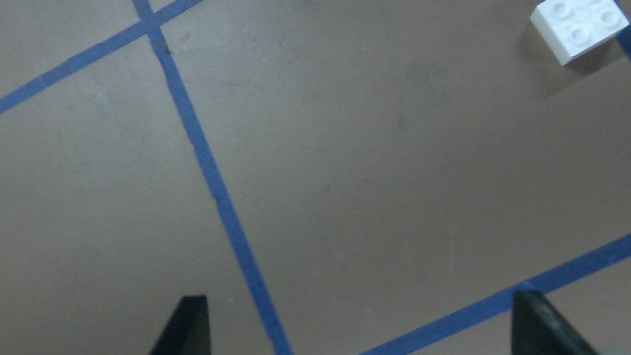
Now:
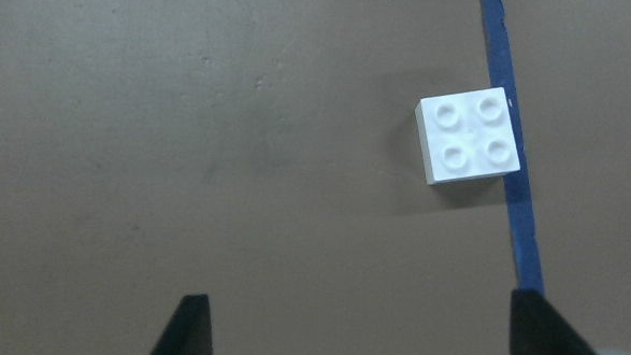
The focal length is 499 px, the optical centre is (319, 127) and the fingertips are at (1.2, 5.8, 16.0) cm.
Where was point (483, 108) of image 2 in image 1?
out of view
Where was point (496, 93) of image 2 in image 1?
out of view
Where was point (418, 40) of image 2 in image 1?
out of view
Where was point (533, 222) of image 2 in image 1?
out of view
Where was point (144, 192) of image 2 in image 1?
[361, 154]
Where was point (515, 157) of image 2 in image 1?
[622, 17]
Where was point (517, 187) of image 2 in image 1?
[628, 40]
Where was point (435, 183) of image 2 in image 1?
[569, 61]
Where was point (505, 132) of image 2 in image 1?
[608, 3]
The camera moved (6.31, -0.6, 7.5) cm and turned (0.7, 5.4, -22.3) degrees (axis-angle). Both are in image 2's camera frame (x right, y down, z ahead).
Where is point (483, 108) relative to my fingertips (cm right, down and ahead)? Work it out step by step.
Match in image 1: out of view, so can't triangulate
Depth ≈ 18.7 cm
Right of the camera = (x − centre x) × depth ÷ focal length = (483 − 319) × 18.7 ÷ 499 = 6.1 cm
Down from the camera = (y − centre y) × depth ÷ focal length = (108 − 127) × 18.7 ÷ 499 = -0.7 cm
From the fingertips = (right, down, depth) − fingertips = (6.1, -0.7, 18.7) − (1.2, 5.8, 16.0) = (4.9, -6.5, 2.7) cm
Between the fingers? no
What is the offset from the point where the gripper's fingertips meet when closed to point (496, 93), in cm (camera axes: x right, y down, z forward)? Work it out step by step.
Match in image 1: out of view, so can't triangulate
Depth ≈ 19.0 cm
Right of the camera = (x − centre x) × depth ÷ focal length = (496 − 319) × 19.0 ÷ 499 = 6.7 cm
Down from the camera = (y − centre y) × depth ÷ focal length = (93 − 127) × 19.0 ÷ 499 = -1.3 cm
From the fingertips = (right, down, depth) − fingertips = (6.7, -1.3, 19.0) − (1.2, 5.8, 16.0) = (5.5, -7.1, 3.0) cm
Between the fingers? no
